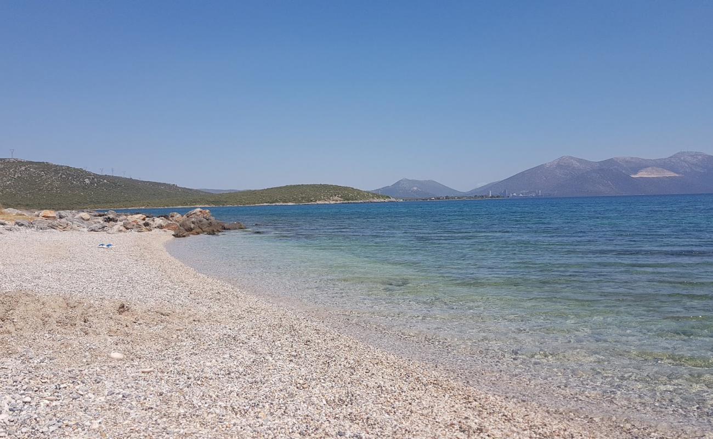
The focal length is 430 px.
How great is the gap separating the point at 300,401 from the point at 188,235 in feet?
129

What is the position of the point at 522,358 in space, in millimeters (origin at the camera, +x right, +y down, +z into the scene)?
(3114, 2599, 8141)

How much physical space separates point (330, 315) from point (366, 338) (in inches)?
83.2

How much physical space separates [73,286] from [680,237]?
32.4 meters

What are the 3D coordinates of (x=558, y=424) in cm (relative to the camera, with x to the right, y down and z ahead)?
(264, 268, 568)

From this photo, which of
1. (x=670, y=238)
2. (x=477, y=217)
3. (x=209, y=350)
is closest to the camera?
(x=209, y=350)

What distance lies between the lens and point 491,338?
9.23 m

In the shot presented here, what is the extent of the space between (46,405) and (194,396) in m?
1.66

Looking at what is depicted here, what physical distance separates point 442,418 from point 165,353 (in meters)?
4.89

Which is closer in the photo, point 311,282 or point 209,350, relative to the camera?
point 209,350

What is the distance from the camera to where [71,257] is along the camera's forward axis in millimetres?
20312

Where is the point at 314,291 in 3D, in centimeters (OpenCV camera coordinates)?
(-141, 242, 1457)

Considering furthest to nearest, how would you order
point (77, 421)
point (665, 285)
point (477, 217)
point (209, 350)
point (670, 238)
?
1. point (477, 217)
2. point (670, 238)
3. point (665, 285)
4. point (209, 350)
5. point (77, 421)

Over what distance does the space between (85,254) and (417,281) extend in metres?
17.1

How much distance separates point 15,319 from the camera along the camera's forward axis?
8930mm

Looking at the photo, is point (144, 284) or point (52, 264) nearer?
point (144, 284)

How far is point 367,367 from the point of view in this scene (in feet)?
24.2

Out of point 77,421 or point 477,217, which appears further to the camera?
point 477,217

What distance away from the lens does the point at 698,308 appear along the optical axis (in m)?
10.9

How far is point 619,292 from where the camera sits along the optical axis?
1290 cm

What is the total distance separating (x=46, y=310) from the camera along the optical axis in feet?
32.0

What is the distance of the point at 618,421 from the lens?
19.2 feet

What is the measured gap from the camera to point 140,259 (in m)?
21.6
